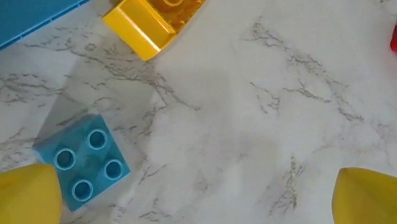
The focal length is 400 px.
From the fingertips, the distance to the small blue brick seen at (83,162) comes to 9.7 cm.
